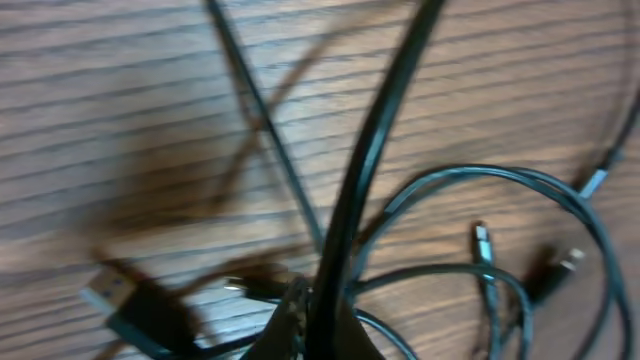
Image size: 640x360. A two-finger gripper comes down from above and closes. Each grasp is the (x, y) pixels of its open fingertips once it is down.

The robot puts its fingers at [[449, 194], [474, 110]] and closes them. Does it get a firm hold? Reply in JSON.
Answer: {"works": false, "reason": "slips"}

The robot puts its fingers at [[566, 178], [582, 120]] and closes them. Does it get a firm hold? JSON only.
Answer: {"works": false, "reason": "misses"}

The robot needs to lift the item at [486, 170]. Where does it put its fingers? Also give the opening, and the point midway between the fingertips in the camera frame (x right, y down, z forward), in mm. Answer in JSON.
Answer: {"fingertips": [[507, 205], [526, 145]], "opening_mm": 33, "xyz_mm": [103, -3, 169]}

